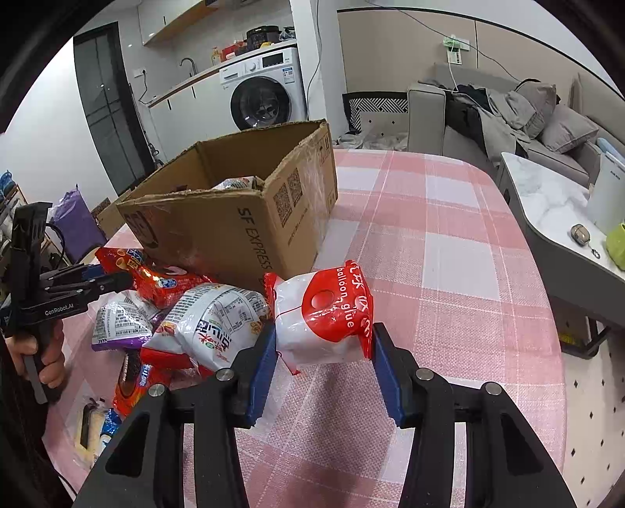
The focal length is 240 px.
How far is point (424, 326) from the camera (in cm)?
16.0
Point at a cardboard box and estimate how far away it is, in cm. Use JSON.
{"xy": [237, 235], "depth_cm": 14.4}
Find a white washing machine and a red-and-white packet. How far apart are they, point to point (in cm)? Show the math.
White washing machine: at (263, 85), depth: about 116.9 cm
Red-and-white packet: at (322, 311), depth: about 11.0 cm
Difference in the image plane: about 127.1 cm
Depth difference = 116.9 - 11.0 = 105.9 cm
Distance = sqrt(difference in the image plane^2 + depth difference^2) = sqrt(127.1^2 + 105.9^2) = 165.4 cm
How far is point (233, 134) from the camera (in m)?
0.246
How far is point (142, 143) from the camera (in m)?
1.657
